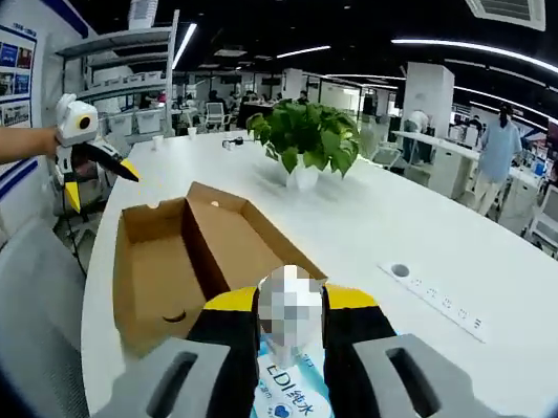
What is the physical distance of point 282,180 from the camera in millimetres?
769

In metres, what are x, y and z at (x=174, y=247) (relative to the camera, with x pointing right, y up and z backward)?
(-0.224, -0.086, -0.433)

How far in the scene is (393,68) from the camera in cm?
446.0

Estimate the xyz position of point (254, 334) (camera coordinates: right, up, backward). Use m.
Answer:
(-0.010, -0.047, -0.073)

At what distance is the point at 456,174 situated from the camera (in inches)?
84.65

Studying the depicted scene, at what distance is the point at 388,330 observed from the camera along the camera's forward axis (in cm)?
6.5

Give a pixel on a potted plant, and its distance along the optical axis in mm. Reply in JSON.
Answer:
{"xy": [305, 137], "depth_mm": 612}

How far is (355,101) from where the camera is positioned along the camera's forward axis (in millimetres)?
5247

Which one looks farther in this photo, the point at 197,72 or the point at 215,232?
the point at 197,72

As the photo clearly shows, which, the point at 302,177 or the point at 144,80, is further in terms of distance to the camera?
the point at 144,80

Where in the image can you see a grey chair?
(27,289)

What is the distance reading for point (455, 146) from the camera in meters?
2.470

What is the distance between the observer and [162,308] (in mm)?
295

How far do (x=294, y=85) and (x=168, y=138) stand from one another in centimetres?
485.2

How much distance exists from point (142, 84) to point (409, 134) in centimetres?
375.8

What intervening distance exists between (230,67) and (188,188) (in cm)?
607.1

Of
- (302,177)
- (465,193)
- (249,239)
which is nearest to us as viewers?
(249,239)

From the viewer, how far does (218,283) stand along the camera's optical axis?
28.9cm

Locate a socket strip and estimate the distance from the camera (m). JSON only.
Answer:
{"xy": [441, 299], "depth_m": 0.313}

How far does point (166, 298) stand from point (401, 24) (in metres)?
4.318
